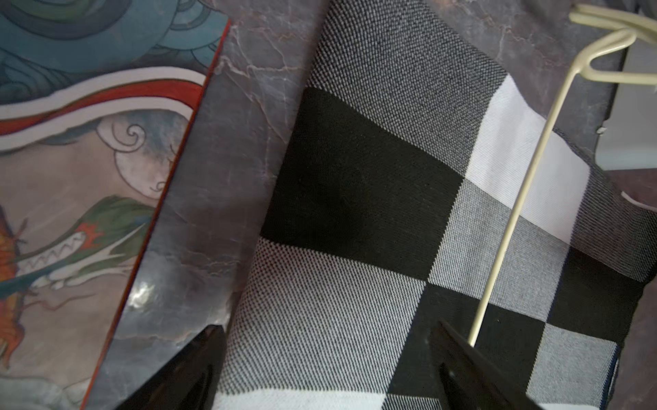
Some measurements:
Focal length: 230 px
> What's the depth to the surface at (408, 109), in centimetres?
14.4 centimetres
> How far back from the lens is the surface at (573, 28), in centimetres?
21.1 centimetres
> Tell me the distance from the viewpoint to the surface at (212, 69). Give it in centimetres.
10.7 centimetres
